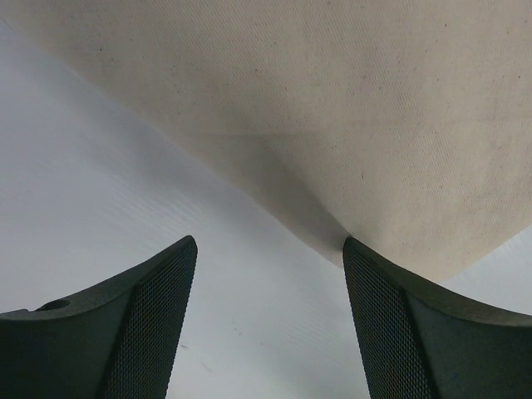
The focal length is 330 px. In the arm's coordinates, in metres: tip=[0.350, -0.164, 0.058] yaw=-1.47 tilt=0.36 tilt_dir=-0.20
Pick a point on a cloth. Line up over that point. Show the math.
Cloth: pixel (371, 120)
Spot straight below the gripper: (261, 200)
Gap right in the picture ≈ 0.041 m
Gap up in the picture ≈ 0.056 m
Picture right, in the arm's axes = (cos(yaw), sin(yaw)) = (cos(-1.47), sin(-1.47)) = (0.101, -0.995)
Picture up, in the arm's axes = (-sin(yaw), cos(yaw)) = (0.995, 0.101)
Move = gap right × picture right + gap up × picture up = 0.041 × (0.101, -0.995) + 0.056 × (0.995, 0.101) = (0.060, -0.035) m
New position = tip + move = (0.350, -0.164) + (0.060, -0.035) = (0.410, -0.199) m
Length of the move = √(0.060² + (-0.035)²) = 0.069 m
Lined up before moving (within 0.02 m)? 0.069 ≥ 0.02, so no
